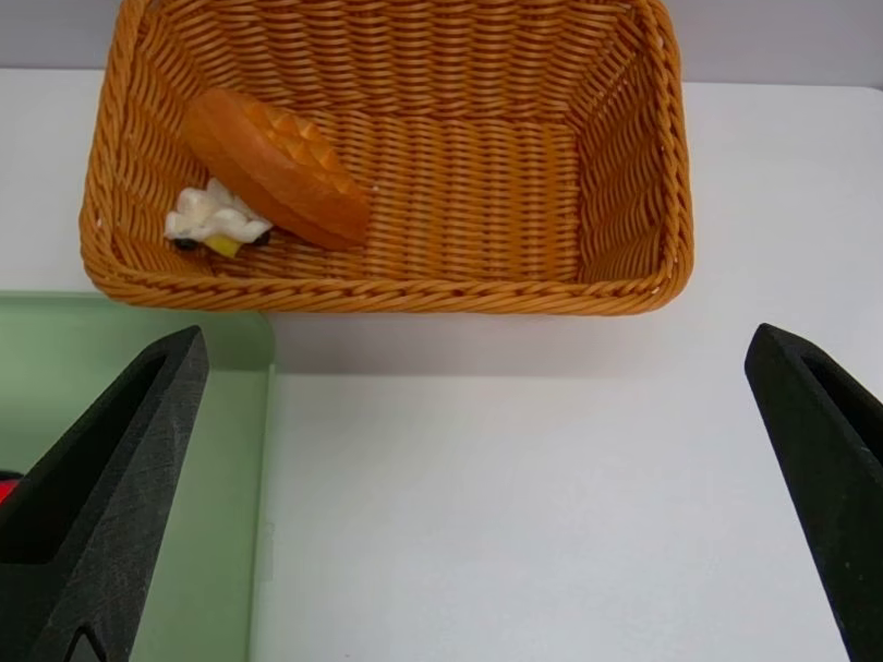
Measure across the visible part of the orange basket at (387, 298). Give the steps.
True size ≈ 29.8 cm
Edge pixels: (92, 148), (687, 148)
Size in the image = 687 - 92 = 595 px
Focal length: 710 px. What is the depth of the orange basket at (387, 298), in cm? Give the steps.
Distance from the camera = focal length * true size / size in the image = 710 * 29.8 / 595 = 35.6 cm
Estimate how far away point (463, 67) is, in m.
0.421
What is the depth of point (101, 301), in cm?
41.6
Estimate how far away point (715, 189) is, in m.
0.452
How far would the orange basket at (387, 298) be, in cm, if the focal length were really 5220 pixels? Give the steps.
Distance from the camera = focal length * true size / size in the image = 5220 * 29.8 / 595 = 261.4 cm
